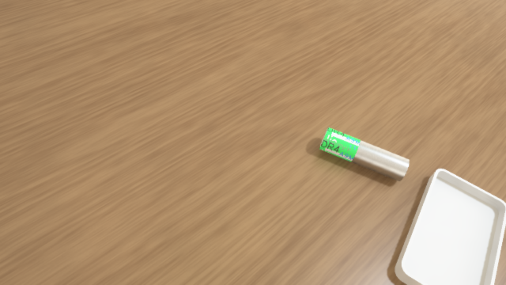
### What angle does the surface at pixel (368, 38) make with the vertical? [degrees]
90

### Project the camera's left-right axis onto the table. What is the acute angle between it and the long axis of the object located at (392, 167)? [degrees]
22

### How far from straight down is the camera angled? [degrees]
39

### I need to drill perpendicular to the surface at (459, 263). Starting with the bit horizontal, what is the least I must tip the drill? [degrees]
90

